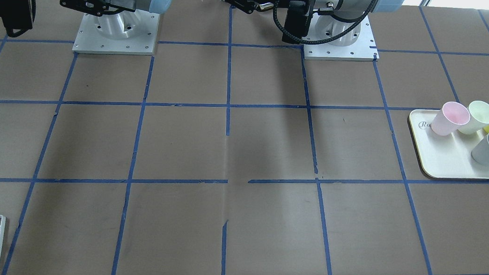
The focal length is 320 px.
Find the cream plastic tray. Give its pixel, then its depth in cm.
(450, 156), 91.4 cm
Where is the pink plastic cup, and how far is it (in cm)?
(452, 115), 93.6 cm
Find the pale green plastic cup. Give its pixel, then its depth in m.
(481, 113), 0.931 m
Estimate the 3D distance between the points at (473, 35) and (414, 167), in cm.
61.8
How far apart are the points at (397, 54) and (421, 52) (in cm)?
8.5
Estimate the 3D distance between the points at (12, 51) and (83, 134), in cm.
42.1
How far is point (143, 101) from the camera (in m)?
0.963
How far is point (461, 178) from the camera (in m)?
0.881
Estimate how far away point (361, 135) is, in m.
0.943
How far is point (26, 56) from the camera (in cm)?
103.1
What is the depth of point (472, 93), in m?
1.037
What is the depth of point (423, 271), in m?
0.766
